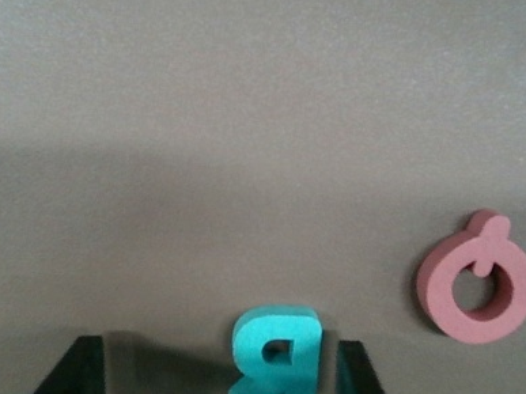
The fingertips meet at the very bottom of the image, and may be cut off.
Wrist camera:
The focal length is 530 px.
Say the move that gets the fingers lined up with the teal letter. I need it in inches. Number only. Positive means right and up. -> (+0.7, +0.2)
